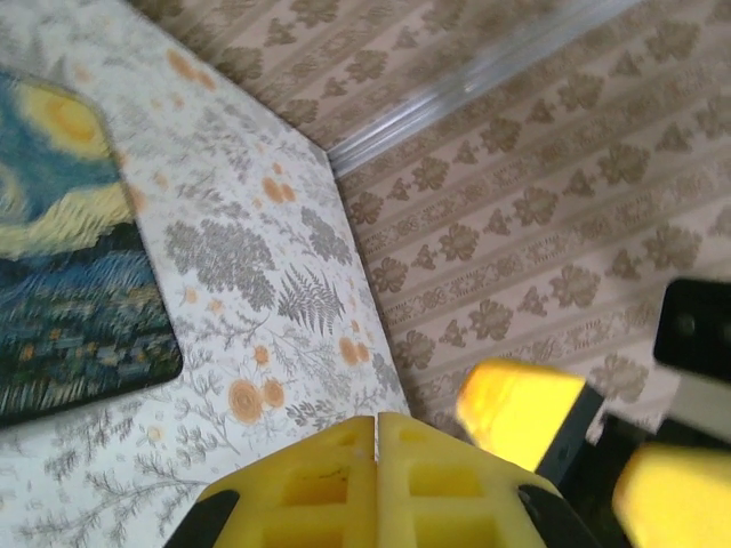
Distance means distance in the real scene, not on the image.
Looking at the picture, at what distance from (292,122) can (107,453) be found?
0.622 meters

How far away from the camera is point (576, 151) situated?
2.270 ft

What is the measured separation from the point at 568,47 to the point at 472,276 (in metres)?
0.409

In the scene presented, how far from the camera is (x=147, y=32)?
1.641ft

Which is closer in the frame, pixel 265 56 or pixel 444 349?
pixel 265 56

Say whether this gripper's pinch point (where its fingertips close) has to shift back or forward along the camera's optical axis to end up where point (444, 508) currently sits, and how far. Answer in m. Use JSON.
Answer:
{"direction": "back", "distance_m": 0.035}

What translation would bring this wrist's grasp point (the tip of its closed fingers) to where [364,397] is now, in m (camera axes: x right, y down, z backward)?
(-0.008, 0.126, -0.487)

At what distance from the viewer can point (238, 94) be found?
0.631m

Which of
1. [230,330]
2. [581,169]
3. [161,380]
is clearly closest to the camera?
[161,380]

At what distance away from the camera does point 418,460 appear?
71 mm

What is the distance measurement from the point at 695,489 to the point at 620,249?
61.9 centimetres

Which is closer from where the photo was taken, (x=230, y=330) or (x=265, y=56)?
(x=230, y=330)

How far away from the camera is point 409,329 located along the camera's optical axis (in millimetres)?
768

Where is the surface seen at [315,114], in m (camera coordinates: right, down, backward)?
(-0.093, -0.276, -0.767)

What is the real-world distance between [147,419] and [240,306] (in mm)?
156

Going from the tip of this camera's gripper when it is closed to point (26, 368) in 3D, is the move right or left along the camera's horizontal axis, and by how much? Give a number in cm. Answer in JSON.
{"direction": "left", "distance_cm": 14.0}

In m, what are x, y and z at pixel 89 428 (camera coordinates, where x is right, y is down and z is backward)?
(-0.172, 0.095, -0.271)

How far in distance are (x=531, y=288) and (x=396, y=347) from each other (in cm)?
24.4

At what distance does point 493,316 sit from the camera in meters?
0.706

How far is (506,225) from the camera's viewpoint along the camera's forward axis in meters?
0.723

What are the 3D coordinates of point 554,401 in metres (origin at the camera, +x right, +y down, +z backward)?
(0.078, 0.054, -0.187)

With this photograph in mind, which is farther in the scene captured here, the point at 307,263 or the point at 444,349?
the point at 444,349

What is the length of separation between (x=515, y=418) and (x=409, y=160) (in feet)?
2.294

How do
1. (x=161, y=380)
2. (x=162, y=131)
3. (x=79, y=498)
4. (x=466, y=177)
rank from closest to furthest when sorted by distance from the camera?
1. (x=161, y=380)
2. (x=79, y=498)
3. (x=162, y=131)
4. (x=466, y=177)

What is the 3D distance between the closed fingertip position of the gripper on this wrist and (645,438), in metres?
0.153

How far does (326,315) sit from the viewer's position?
0.585 metres

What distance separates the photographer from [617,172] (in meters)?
0.660
